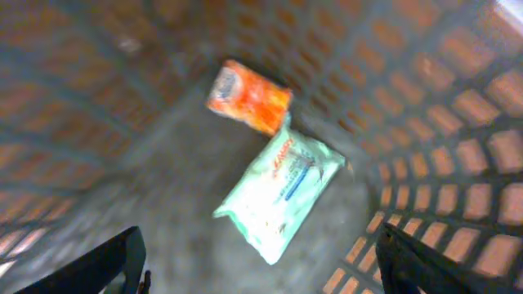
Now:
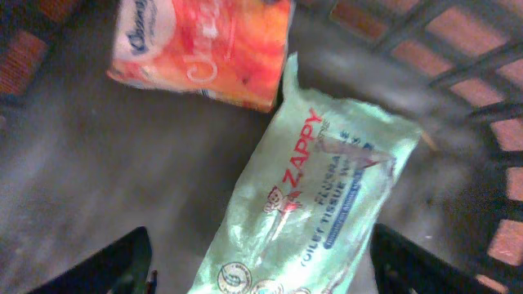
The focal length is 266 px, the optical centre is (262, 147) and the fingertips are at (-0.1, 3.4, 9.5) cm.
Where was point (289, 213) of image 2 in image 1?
[271, 179]
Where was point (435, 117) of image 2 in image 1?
[355, 158]
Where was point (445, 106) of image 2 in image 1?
[360, 154]
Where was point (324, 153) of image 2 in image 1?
[292, 156]
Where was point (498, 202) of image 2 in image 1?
[376, 206]
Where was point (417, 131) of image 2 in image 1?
[341, 159]
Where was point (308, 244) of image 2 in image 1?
[277, 196]
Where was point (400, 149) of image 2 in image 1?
[330, 166]
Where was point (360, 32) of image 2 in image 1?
[322, 111]
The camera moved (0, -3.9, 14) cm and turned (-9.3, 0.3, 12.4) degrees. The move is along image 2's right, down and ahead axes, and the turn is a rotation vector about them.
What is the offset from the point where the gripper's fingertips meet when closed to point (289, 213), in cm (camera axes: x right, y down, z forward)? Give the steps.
Match in image 1: (271, 179)
Lens distortion: small
Corrected for the turn = (271, 179) rotated by (9.3, -0.3, -12.4) degrees = (272, 133)
Disparity in y = 133 - 213 = -80 px
Pixels from centre = 133 - 147 = -14 px
Depth = (focal length * move down - pixels from centre * move ahead) / disparity = (266 * (-3.9) - (-14) * 14) / (-80) = (-1037.4 - (-196)) / (-80) = -841.4 / (-80) = 10.5 cm
Right of the camera = (x - centre x) * depth / focal length = (289 - 262) * 10.5 / 266 = 1.1 cm
Down from the camera = (y - centre y) * depth / focal length = (213 - 147) * 10.5 / 266 = 2.6 cm
Offset = (right, down, depth) - fingertips = (1.1, 2.6, 10.5) - (-0.1, 3.4, 9.5) = (1.2, -0.8, 1.0) cm
Between the fingers? maybe
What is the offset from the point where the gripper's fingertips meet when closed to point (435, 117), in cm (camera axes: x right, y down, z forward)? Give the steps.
Match in image 1: (355, 158)
Lens distortion: small
Corrected for the turn = (355, 158) rotated by (9.3, -0.3, -12.4) degrees = (350, 95)
Disparity in x = 350 - 435 = -85 px
Pixels from centre = 350 - 262 = 88 px
Depth = (focal length * move right - pixels from centre * move ahead) / disparity = (266 * 0 - 88 * 14) / (-85) = (0 - 1232) / (-85) = -1232 / (-85) = 14.5 cm
Right of the camera = (x - centre x) * depth / focal length = (435 - 262) * 14.5 / 266 = 9.4 cm
Down from the camera = (y - centre y) * depth / focal length = (117 - 147) * 14.5 / 266 = -1.6 cm
Offset = (right, down, depth) - fingertips = (9.4, -1.6, 14.5) - (-0.1, 3.4, 9.5) = (9.5, -5.0, 5.0) cm
Between the fingers? no
